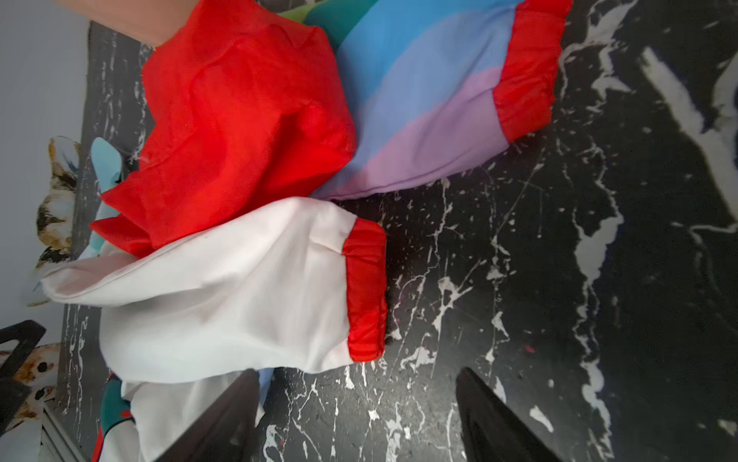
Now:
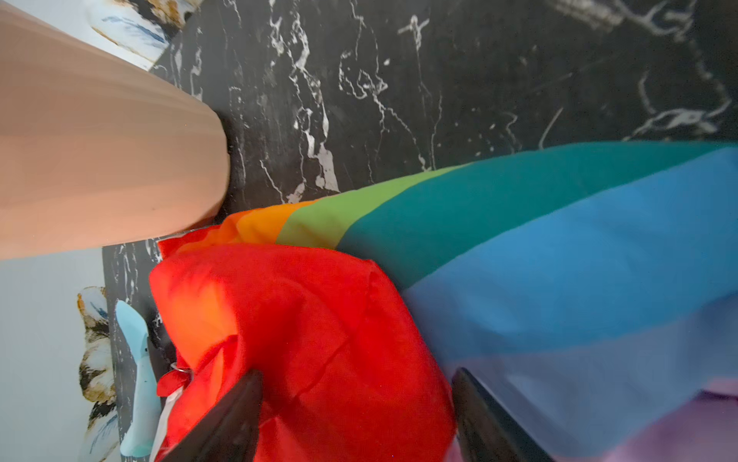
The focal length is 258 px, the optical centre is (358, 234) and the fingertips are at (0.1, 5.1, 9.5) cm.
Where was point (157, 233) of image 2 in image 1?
[154, 38]
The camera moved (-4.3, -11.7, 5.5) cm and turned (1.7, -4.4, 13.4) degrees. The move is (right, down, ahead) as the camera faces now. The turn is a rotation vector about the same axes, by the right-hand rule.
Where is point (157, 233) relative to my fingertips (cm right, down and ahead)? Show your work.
Match in image 1: (154, 38)
Lens distortion: small, but non-square pixels can throw off triangulation
Estimated depth ≈ 20.2 cm
Right of the camera = (x - centre x) × depth / focal length = (157 - 358) × 20.2 / 258 = -15.7 cm
Down from the camera = (y - centre y) × depth / focal length = (233 - 234) × 20.2 / 258 = -0.1 cm
Offset = (right, down, depth) - fingertips = (-15.7, -0.1, 20.2) - (0.1, 5.1, 9.5) = (-15.8, -5.2, 10.7) cm
Between the fingers? no
